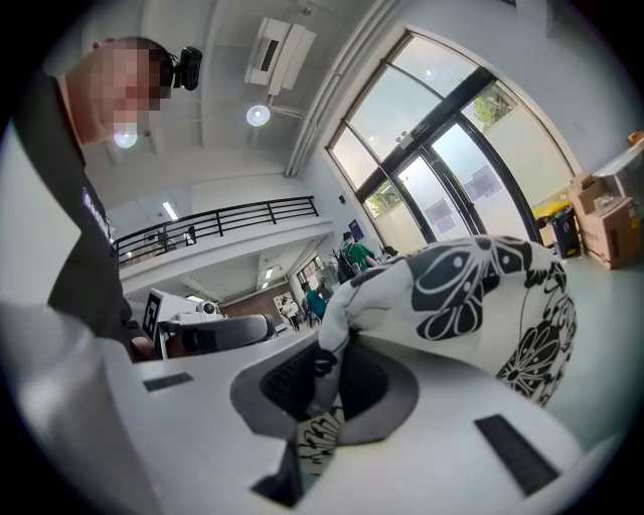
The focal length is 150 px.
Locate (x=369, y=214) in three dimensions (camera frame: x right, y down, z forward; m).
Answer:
(0.937, -0.946, 3.237)

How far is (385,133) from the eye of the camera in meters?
2.30

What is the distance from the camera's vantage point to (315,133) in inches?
127.95

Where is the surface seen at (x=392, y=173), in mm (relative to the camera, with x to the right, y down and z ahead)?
(1212, -1559, 2481)

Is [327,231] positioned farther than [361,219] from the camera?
Yes

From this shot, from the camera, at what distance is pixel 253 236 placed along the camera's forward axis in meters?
2.95

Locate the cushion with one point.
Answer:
(484, 303)

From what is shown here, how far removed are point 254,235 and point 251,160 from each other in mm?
2658

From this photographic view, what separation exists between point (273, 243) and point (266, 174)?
2491mm

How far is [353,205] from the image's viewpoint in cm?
316.7

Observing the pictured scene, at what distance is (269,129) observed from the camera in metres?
3.32

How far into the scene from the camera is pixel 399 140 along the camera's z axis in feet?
6.79

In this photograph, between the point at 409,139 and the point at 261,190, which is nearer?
the point at 409,139

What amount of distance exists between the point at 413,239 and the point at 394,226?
1.486ft

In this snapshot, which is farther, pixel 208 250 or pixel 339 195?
pixel 339 195

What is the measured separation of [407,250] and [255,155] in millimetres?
4906

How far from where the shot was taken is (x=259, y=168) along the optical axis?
152.45 inches

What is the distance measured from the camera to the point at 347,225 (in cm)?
347.9
